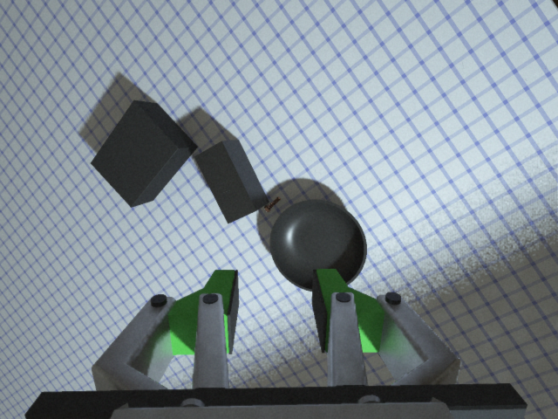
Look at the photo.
From the bowl near (x=317, y=242), how far is the bolt near (x=271, y=204)? (Unit: metres)
about 0.071 m
How far away from the viewer does the surface at (x=404, y=148) sit? (Unit: metres)
about 0.346 m
How far off is the block near (x=232, y=180) from whoever took this picture? (Unit: metres)
about 0.356 m
